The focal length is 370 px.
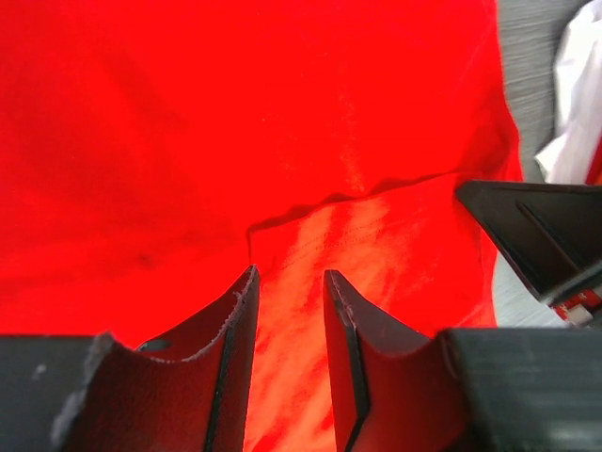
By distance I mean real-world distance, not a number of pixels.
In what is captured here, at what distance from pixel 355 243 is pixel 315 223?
0.102 feet

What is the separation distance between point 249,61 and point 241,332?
10.9cm

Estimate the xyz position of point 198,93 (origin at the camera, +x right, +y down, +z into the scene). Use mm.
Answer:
(-40, -52, 142)

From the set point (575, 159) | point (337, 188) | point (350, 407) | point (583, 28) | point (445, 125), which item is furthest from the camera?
point (575, 159)

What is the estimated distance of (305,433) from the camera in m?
0.235

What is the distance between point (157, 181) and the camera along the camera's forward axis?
0.145 m

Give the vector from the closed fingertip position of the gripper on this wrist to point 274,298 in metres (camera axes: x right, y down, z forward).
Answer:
(-0.011, 0.018, 0.040)

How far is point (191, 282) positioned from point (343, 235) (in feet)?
0.273

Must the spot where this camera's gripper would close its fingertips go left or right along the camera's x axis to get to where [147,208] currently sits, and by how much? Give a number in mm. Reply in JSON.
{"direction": "left", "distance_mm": 58}

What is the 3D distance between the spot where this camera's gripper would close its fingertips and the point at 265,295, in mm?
42

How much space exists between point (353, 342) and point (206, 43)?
121 mm

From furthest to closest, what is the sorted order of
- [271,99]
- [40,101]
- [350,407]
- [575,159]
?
1. [575,159]
2. [271,99]
3. [40,101]
4. [350,407]

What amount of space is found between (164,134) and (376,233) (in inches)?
4.98

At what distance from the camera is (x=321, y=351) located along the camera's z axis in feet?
0.725

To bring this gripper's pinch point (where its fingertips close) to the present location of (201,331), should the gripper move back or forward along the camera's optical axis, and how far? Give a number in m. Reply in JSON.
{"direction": "back", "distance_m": 0.068}

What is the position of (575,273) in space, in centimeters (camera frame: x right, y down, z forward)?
(13.5, 2.2, 18.0)

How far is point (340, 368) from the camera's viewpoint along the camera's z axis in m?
0.089

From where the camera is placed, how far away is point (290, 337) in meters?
0.204

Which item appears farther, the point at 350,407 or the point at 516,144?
the point at 516,144

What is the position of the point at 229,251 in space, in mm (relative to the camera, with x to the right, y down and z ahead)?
(-33, 11, 170)

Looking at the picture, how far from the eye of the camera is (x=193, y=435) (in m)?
0.060

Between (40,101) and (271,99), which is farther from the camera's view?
(271,99)

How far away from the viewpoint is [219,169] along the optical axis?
0.156 metres

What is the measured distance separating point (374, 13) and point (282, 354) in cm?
17.9

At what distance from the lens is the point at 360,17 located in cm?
16.7

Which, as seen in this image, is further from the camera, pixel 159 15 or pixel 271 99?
pixel 271 99

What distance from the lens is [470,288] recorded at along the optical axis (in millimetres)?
279
